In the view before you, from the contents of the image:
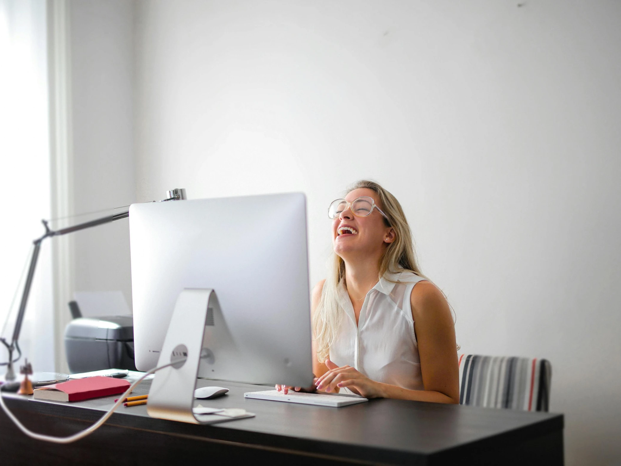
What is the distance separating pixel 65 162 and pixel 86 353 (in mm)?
1330

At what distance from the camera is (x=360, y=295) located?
202 cm

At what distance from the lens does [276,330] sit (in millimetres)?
1280

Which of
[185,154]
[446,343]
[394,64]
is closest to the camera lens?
[446,343]

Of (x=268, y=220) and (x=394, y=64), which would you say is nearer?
(x=268, y=220)

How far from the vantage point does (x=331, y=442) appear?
104 centimetres

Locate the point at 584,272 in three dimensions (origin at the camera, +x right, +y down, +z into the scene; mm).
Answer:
(1070, 156, 2421)

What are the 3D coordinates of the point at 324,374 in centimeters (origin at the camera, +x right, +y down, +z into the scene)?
(3, 34, 147)

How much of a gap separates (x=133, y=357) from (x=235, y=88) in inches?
66.6

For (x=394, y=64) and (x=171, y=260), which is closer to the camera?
(x=171, y=260)

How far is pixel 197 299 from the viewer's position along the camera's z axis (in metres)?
1.32

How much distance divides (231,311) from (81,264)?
250 cm

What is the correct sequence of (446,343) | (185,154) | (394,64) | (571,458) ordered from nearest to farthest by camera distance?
(446,343), (571,458), (394,64), (185,154)

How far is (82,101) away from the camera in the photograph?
3.58 meters

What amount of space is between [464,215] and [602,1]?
3.24 ft

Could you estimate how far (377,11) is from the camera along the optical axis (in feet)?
9.79

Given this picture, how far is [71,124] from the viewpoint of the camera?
3475mm

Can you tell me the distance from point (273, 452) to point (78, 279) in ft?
8.89

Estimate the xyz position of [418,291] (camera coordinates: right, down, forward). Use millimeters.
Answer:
(328, 180, 1880)

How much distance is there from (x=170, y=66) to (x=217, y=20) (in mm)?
425

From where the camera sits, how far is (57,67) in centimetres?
339

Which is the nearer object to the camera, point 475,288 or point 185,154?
point 475,288

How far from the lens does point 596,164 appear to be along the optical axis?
2.40 m
